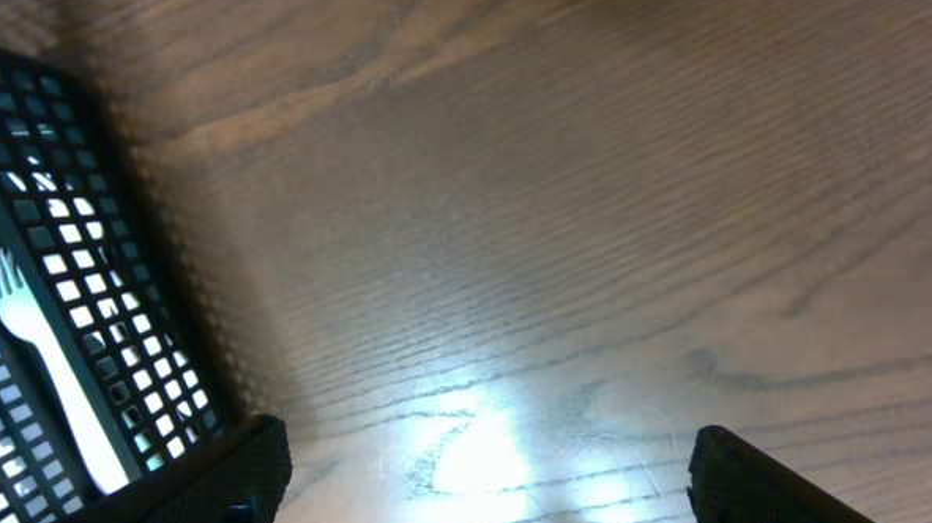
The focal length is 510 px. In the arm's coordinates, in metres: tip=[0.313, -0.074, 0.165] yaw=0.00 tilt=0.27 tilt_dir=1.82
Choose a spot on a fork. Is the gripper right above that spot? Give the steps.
Fork: at (22, 317)
Going straight down, the gripper lands at: (510, 283)
Offset right in the picture ≈ -0.268 m
Offset up in the picture ≈ -0.022 m
Picture right, in the arm's axes = (cos(yaw), sin(yaw)) = (cos(0.00), sin(0.00)) = (1.000, 0.000)
Picture up, in the arm's axes = (-sin(yaw), cos(yaw)) = (0.000, 1.000)
Move = offset right · picture right + offset up · picture up = -0.268 · (1.000, 0.000) + (-0.022) · (0.000, 1.000) = (-0.268, -0.022) m
Goal = tip + move = (0.313, -0.074) + (-0.268, -0.022) = (0.045, -0.096) m
Length of the move = √((-0.268)² + (-0.022)²) = 0.269 m
Lined up (within 0.02 m)? 0.269 ≥ 0.02, so no
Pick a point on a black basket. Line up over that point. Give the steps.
Black basket: at (68, 221)
Going straight down, the gripper lands at: (510, 283)
Offset right in the picture ≈ -0.195 m
Offset up in the picture ≈ 0.035 m
Picture right, in the arm's axes = (cos(yaw), sin(yaw)) = (cos(0.00), sin(0.00)) = (1.000, 0.000)
Picture up, in the arm's axes = (-sin(yaw), cos(yaw)) = (0.000, 1.000)
Move = offset right · picture right + offset up · picture up = -0.195 · (1.000, 0.000) + 0.035 · (0.000, 1.000) = (-0.195, 0.035) m
Goal = tip + move = (0.313, -0.074) + (-0.195, 0.035) = (0.118, -0.039) m
Length of the move = √((-0.195)² + 0.035²) = 0.198 m
Lined up to begin with (within 0.02 m)? 0.198 ≥ 0.02, so no
